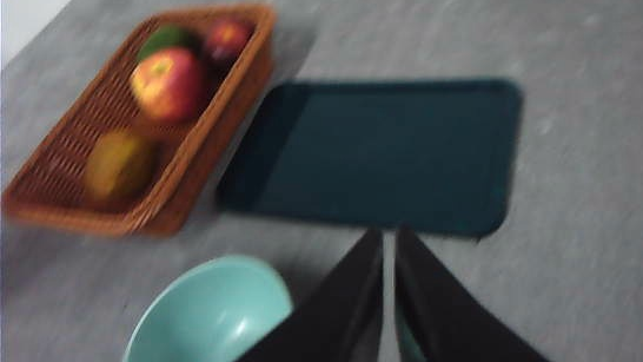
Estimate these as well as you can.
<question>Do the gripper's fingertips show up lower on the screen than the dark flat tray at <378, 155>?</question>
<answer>yes</answer>
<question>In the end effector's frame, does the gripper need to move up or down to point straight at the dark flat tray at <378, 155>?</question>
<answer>down</answer>
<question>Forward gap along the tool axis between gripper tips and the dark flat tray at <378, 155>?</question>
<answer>32.2 centimeters</answer>
